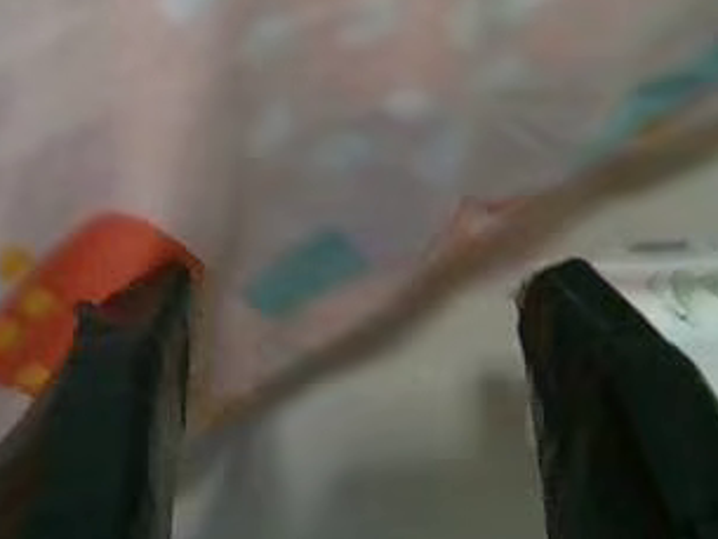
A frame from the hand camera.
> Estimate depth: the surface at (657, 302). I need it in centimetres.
It's about 19.6 cm away.
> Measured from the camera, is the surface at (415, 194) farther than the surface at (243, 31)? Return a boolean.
true
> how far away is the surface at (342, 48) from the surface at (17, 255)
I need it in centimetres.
I'd say 4.5 cm.
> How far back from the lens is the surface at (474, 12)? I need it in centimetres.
11.1 cm or so.
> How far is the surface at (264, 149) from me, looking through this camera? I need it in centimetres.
Roughly 11.1 cm from the viewpoint.
